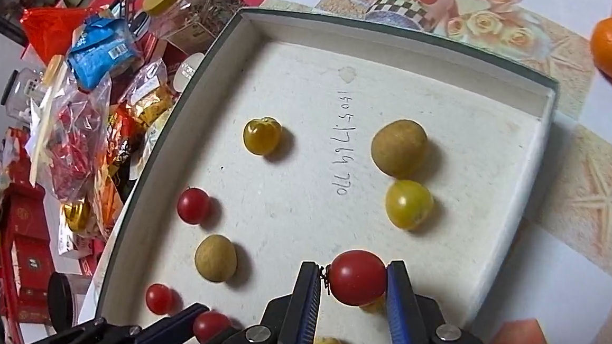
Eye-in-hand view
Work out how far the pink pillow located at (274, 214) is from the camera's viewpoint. I don't see the pink pillow anywhere in the frame.
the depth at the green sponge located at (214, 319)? I can't answer that: there isn't a green sponge in the photo.
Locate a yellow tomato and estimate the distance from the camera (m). (408, 204), 0.142 m
